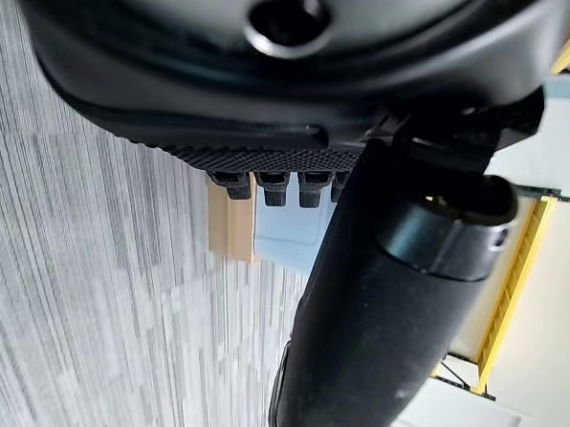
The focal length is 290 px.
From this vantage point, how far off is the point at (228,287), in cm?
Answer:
The depth is 111.0 cm.
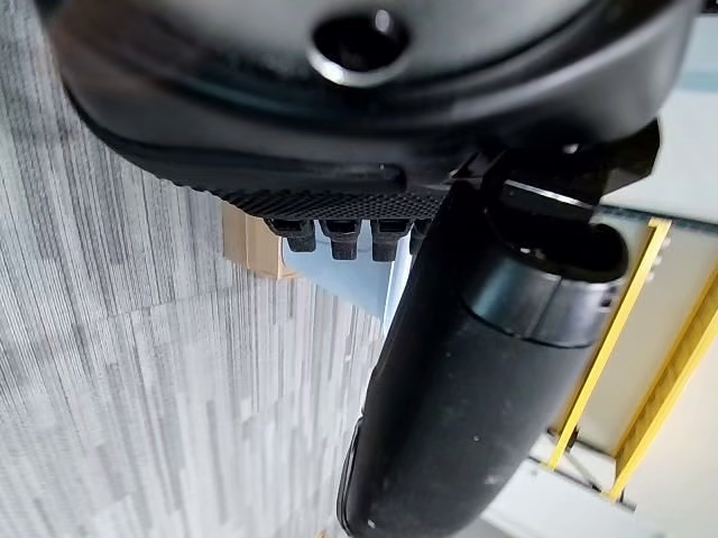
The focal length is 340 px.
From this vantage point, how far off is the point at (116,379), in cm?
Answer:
The depth is 63.9 cm.
